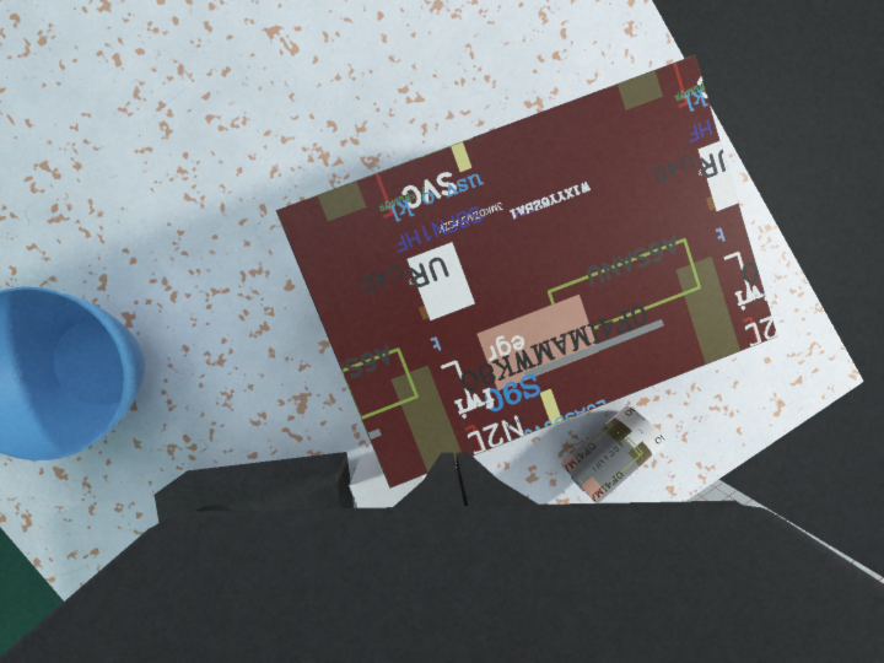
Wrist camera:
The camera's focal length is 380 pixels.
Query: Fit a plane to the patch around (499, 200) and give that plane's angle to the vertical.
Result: 90°.
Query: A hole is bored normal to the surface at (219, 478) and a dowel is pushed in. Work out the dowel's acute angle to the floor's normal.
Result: 90°.
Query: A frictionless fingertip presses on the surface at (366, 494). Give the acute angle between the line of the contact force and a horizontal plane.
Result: 90°.
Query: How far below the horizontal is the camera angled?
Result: 85°.
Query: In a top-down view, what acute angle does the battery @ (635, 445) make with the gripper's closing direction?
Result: 42°.
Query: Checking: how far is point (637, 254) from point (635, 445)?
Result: 0.126 meters.
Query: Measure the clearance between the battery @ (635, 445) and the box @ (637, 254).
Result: 0.035 meters.
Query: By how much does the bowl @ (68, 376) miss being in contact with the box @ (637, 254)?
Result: 0.116 meters.
